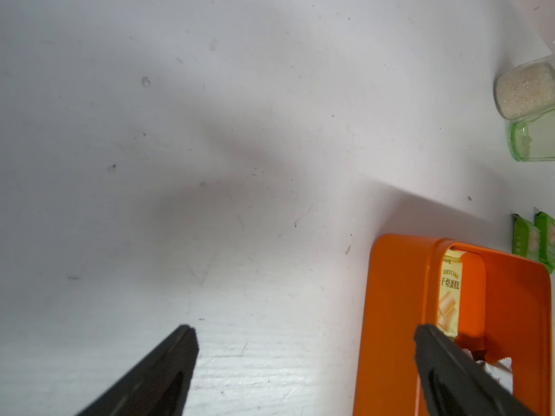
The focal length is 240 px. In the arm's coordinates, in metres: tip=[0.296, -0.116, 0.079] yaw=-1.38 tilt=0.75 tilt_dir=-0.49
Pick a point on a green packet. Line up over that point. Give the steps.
Green packet: at (546, 224)
Going straight down, the gripper lands at: (254, 291)
Gap right in the image ≈ 0.435 m
Gap up in the image ≈ 0.037 m
Image right, in the arm's axes = (cos(yaw), sin(yaw)) = (cos(-1.38), sin(-1.38)) = (0.190, -0.982)
Image up, in the arm's axes = (-sin(yaw), cos(yaw)) = (0.982, 0.190)
Move = gap right × image right + gap up × image up = 0.435 × (0.190, -0.982) + 0.037 × (0.982, 0.190) = (0.119, -0.420) m
Goal = tip + move = (0.296, -0.116) + (0.119, -0.420) = (0.415, -0.536) m
Length of the move = √(0.119² + (-0.420)²) = 0.437 m
Lined up already (within 0.02 m)? 0.437 ≥ 0.02, so no
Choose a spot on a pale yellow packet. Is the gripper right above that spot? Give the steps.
Pale yellow packet: at (451, 264)
Going straight down, the gripper lands at: (254, 291)
Gap right in the image ≈ 0.186 m
Gap up in the image ≈ 0.004 m
Image right, in the arm's axes = (cos(yaw), sin(yaw)) = (cos(-1.38), sin(-1.38)) = (0.190, -0.982)
Image up, in the arm's axes = (-sin(yaw), cos(yaw)) = (0.982, 0.190)
Move = gap right × image right + gap up × image up = 0.186 × (0.190, -0.982) + 0.004 × (0.982, 0.190) = (0.039, -0.182) m
Goal = tip + move = (0.296, -0.116) + (0.039, -0.182) = (0.335, -0.298) m
Length of the move = √(0.039² + (-0.182)²) = 0.186 m
Lined up (within 0.02 m)? 0.186 ≥ 0.02, so no
